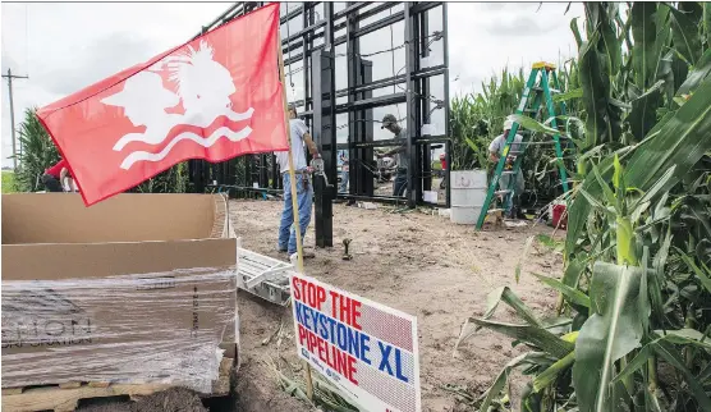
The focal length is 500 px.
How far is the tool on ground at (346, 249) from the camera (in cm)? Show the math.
Edge pixels: (347, 237), (347, 260)
Actual size ≈ 23.6 cm
Apparent size = 260 − 237 = 23 px
Distance from the camera = focal length × actual size ÷ apparent size = 500 × 23.6 ÷ 23 = 513.0 cm
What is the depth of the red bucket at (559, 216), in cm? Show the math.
Edge pixels: (560, 204), (558, 228)
Actual size ≈ 30.1 cm
Apparent size = √((560 − 558)² + (228 − 204)²) = 24 px
Distance from the camera = focal length × actual size ÷ apparent size = 500 × 30.1 ÷ 24 = 627.1 cm
